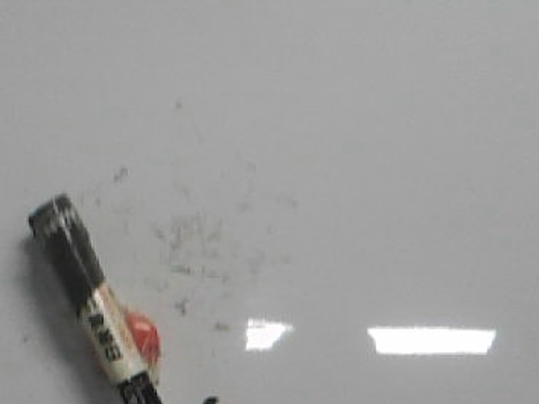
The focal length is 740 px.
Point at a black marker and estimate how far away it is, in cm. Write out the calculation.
Position in the image: (58, 226)
Edge pixels: (81, 324), (118, 305)
Apparent size = √((118 − 81)² + (324 − 305)²) = 42 px
Real size ≈ 1.7 cm
Distance from the camera = focal length × real size / apparent size = 740 × 1.7 / 42 = 30.0 cm
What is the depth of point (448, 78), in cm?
34.8
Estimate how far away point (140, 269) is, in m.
0.335
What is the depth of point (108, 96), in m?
0.343
